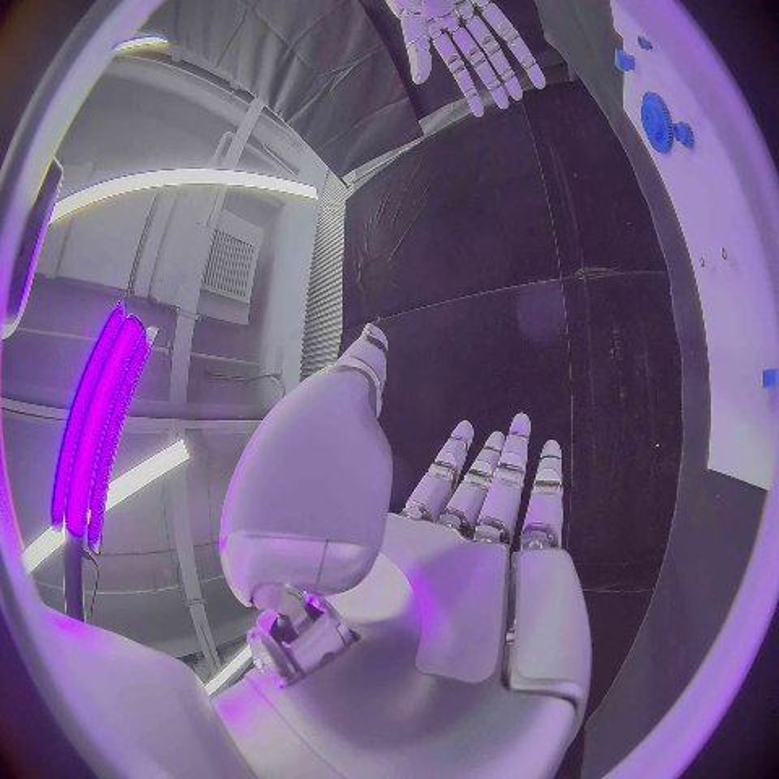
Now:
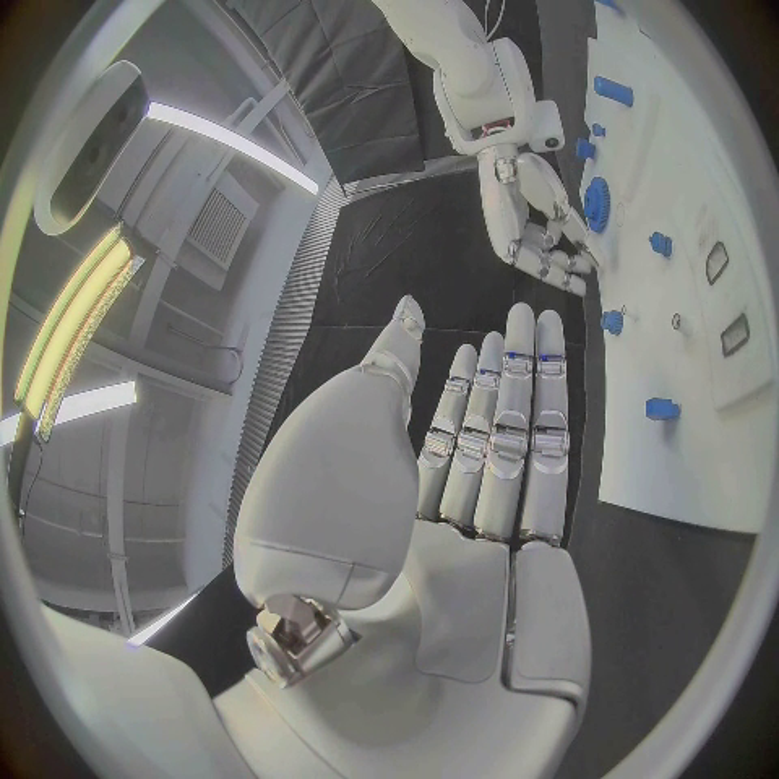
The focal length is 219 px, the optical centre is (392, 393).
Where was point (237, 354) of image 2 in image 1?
[277, 379]
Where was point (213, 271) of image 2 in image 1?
[235, 309]
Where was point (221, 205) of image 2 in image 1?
[227, 243]
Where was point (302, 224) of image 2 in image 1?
[311, 232]
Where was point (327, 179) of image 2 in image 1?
[324, 177]
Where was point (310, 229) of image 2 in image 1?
[320, 234]
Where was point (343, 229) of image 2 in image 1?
[353, 221]
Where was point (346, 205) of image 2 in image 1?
[350, 196]
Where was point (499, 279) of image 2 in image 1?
[534, 221]
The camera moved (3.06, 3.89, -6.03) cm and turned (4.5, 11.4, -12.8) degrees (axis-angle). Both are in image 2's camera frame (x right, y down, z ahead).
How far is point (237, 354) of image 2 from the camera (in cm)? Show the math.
Same point in image 1: (277, 379)
Lens distortion: too large to triangulate
Depth by eye ≈ 159.2 cm
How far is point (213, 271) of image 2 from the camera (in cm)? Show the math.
Same point in image 1: (235, 309)
Lens distortion: too large to triangulate
Depth by eye ≈ 155.1 cm
